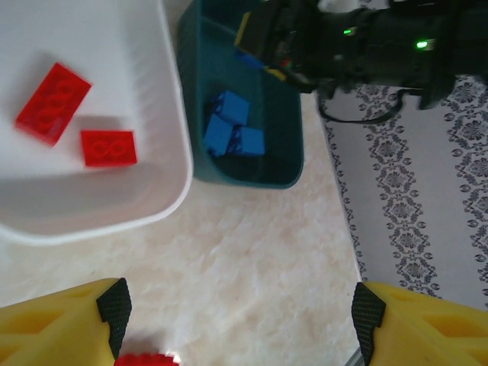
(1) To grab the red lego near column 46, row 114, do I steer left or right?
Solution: left
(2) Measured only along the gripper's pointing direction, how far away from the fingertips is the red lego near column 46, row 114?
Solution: ~17.0 cm
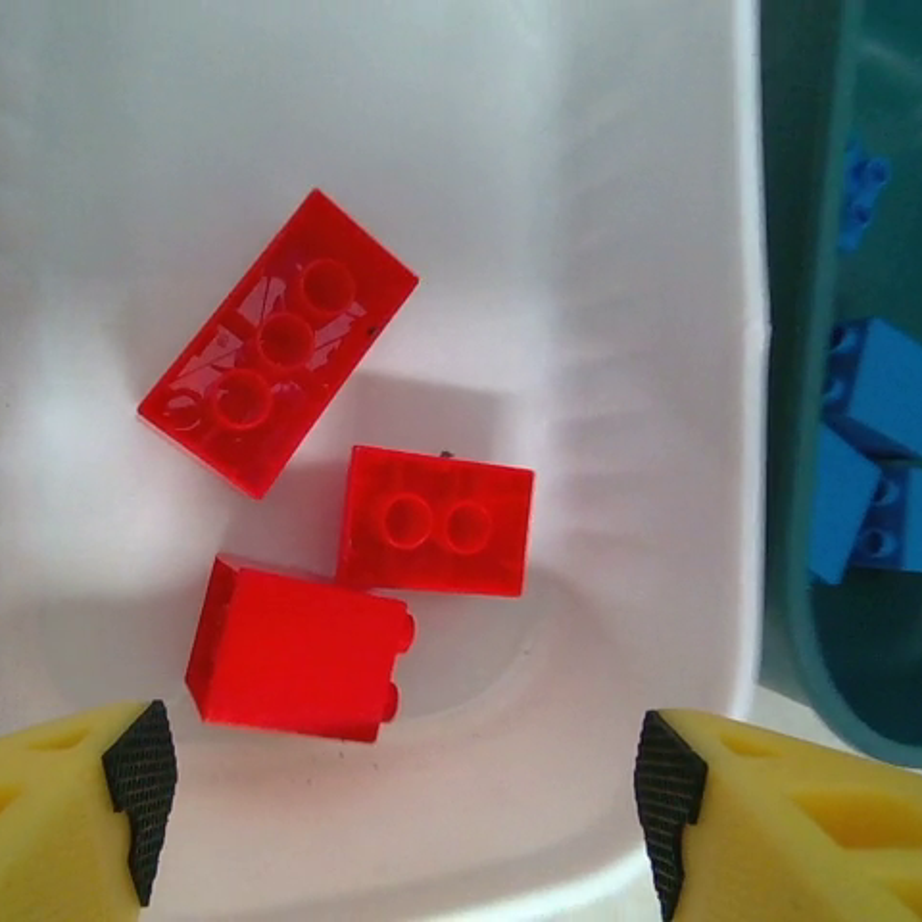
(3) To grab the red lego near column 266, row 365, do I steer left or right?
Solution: left
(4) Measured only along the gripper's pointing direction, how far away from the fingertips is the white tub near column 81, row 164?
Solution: ~11.2 cm
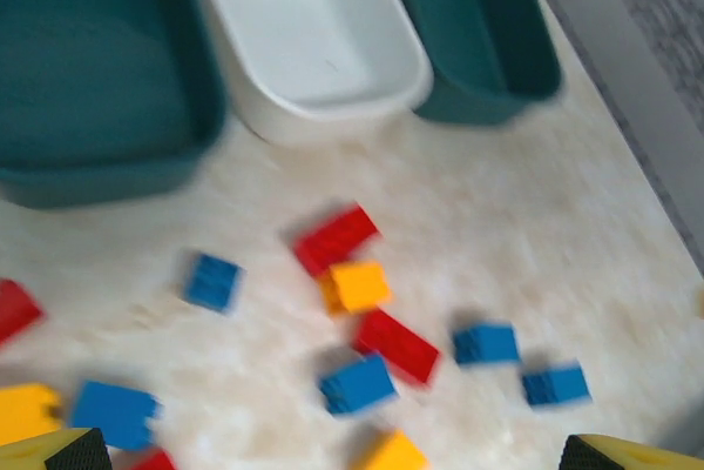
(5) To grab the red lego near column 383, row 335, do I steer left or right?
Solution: right
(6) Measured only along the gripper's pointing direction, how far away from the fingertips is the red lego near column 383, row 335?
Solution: ~22.5 cm
